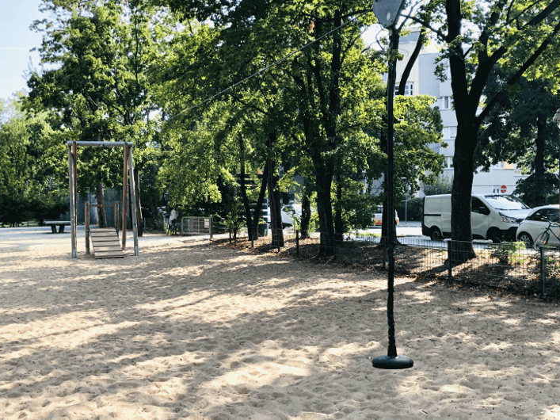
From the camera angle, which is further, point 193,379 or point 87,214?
point 87,214

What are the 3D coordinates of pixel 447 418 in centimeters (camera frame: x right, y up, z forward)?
(133, -165, 466)

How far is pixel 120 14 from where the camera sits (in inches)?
1253

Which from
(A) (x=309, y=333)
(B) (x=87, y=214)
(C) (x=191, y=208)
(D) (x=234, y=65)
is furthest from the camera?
(C) (x=191, y=208)

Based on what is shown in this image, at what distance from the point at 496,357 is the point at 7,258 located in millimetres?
17475

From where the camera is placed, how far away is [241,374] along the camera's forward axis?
6.04 metres

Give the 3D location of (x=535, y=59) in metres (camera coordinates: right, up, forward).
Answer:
(6.00, 3.53, 13.76)

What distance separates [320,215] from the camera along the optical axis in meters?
18.1

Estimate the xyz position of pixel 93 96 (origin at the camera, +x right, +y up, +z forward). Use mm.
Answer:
(-9712, 5934, 30987)

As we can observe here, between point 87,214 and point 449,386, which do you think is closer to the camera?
point 449,386

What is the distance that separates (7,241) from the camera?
96.7 feet

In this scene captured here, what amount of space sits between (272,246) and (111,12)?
57.9 ft

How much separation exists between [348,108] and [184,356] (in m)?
12.7

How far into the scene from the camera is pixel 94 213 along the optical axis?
5666 centimetres

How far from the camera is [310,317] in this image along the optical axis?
910cm

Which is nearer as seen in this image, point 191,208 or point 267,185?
point 267,185

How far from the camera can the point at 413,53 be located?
17.9 m

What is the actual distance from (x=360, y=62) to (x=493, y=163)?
57.1 feet

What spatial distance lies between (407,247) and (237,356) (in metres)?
9.29

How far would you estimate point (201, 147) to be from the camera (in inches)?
934

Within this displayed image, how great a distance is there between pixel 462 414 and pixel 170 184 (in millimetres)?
25925

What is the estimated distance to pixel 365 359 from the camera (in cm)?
656

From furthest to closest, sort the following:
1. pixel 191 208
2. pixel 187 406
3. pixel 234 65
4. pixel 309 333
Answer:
pixel 191 208 > pixel 234 65 > pixel 309 333 > pixel 187 406
